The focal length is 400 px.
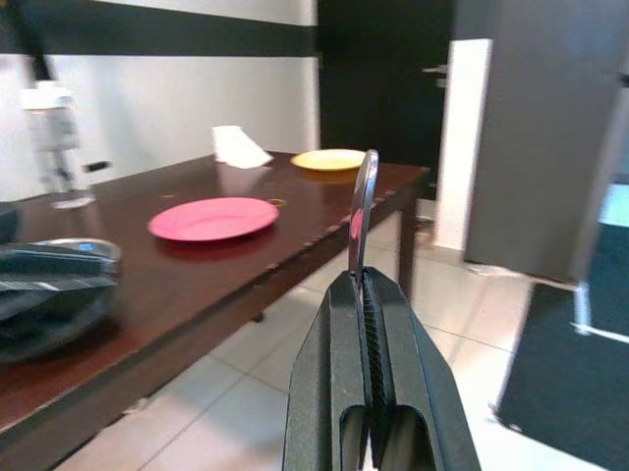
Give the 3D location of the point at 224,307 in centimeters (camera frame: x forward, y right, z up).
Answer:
(46.6, -10.7, -9.0)

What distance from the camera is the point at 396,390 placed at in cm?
6.7

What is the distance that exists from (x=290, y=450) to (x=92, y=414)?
0.372 meters

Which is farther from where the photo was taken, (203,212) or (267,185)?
(267,185)

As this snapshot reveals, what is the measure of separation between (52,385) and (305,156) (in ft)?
2.790

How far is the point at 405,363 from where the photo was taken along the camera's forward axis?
0.237ft

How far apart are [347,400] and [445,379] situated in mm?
19

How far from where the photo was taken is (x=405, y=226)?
1000mm

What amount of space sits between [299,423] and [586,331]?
5.339 ft

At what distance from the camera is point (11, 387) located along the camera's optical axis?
330mm

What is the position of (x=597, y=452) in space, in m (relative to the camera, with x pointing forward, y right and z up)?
(0.957, 0.680, -0.536)

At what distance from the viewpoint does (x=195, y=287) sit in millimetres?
479

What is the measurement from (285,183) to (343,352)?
837mm

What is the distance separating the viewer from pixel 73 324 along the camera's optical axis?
1.208ft

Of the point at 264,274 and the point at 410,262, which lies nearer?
the point at 264,274

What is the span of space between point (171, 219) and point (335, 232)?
0.286 meters

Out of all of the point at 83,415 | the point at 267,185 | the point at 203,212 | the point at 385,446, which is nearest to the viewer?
the point at 385,446

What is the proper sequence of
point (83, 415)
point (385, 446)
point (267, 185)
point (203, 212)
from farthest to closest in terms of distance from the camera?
point (267, 185), point (203, 212), point (83, 415), point (385, 446)

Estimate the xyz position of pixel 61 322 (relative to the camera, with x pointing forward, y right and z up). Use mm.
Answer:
(363, -234, -84)

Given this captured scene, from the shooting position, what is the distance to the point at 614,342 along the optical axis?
130.1 cm

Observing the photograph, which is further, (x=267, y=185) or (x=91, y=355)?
(x=267, y=185)

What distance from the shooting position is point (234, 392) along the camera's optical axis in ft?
3.918

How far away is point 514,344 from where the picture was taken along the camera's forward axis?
51.80 inches
